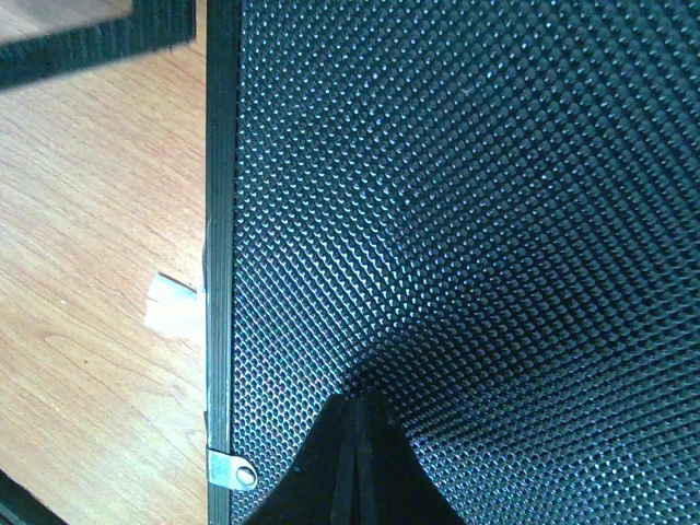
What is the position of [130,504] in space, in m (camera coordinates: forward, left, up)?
(0.229, 0.119, -0.132)

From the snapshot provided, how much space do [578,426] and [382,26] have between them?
8.6 centimetres

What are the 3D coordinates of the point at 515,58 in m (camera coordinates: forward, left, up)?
(0.074, -0.029, 0.035)

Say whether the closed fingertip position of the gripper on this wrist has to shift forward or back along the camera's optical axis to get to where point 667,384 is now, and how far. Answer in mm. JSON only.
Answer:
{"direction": "back", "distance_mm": 18}

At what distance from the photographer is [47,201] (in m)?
0.19

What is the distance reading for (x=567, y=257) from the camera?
7.9 centimetres

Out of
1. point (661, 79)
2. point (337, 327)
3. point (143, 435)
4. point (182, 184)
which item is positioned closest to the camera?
point (661, 79)

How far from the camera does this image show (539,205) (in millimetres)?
79

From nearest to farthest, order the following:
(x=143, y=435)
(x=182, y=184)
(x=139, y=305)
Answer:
(x=182, y=184) < (x=139, y=305) < (x=143, y=435)

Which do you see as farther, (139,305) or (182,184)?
(139,305)

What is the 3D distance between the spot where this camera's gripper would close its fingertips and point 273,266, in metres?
0.04

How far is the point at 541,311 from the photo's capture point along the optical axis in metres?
0.08

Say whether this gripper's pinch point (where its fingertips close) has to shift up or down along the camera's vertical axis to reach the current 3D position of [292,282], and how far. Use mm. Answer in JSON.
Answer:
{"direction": "up", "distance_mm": 29}

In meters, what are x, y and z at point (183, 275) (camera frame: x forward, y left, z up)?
(0.172, 0.067, -0.005)

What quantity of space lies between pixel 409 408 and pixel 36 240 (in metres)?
0.19

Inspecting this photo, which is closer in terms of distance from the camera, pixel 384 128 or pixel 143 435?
pixel 384 128

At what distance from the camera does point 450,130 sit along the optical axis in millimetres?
81

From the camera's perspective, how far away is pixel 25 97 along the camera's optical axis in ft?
0.57

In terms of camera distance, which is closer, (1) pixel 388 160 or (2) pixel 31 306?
(1) pixel 388 160

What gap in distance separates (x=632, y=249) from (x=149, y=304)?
0.17 metres

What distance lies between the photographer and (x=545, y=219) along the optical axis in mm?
80

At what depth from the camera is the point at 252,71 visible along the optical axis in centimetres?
8.9

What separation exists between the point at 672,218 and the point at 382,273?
0.174ft

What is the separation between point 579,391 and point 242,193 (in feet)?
0.27

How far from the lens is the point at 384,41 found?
0.263 feet

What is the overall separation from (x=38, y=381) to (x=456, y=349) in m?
0.24

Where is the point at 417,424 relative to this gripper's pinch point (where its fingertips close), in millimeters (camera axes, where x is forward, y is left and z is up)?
(1, -14, -3)
